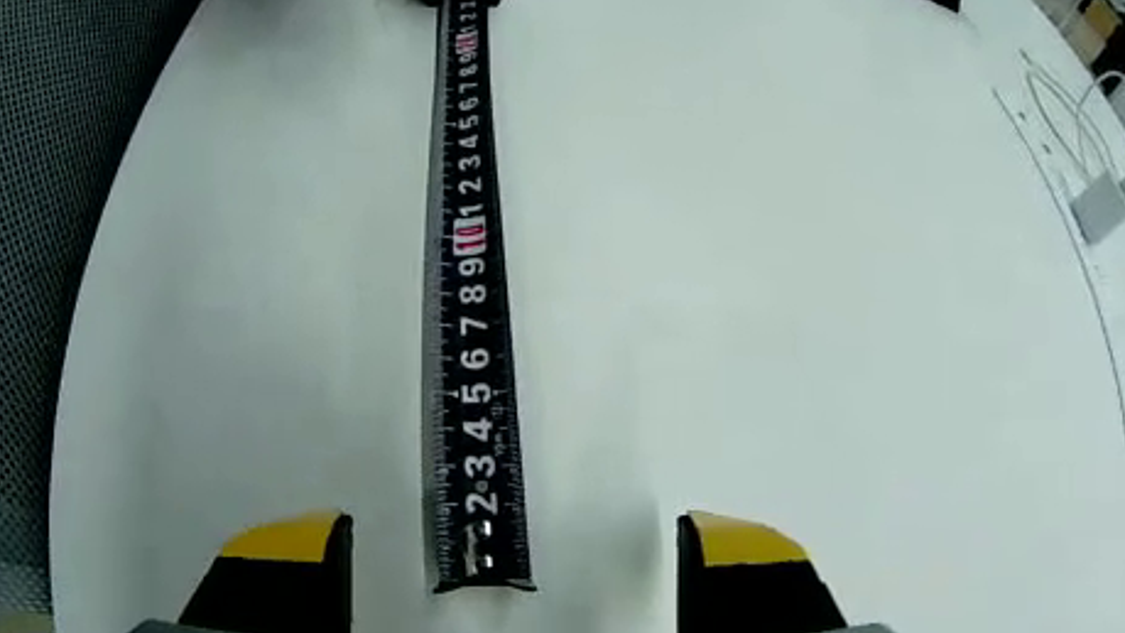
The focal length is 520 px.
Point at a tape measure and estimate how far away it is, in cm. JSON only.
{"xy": [474, 433], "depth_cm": 13.1}
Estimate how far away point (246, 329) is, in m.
0.16
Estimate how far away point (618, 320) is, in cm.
16.5
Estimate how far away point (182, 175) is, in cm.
18.7
